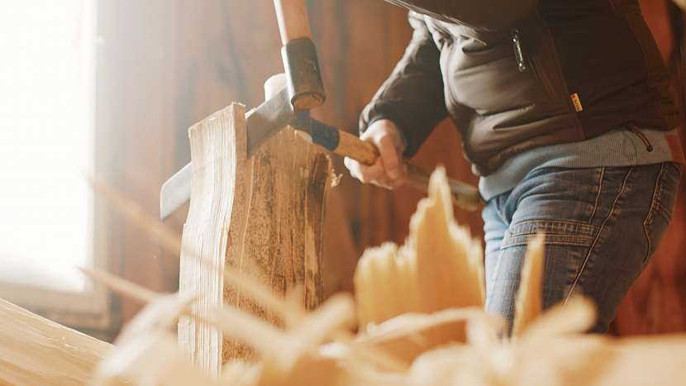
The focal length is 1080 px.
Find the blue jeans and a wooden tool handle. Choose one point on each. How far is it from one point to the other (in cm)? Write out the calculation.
Blue jeans: at (578, 233), depth: about 179.4 cm
Wooden tool handle: at (413, 170), depth: about 229.2 cm
Difference in the image plane: about 26.9 cm
Depth difference = 229.2 - 179.4 = 49.8 cm
Straight-line distance = sqrt(difference in the image plane^2 + depth difference^2) = sqrt(26.9^2 + 49.8^2) = 56.6 cm
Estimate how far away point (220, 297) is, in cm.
160.9
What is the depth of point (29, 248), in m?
2.917
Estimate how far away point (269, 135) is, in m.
1.778
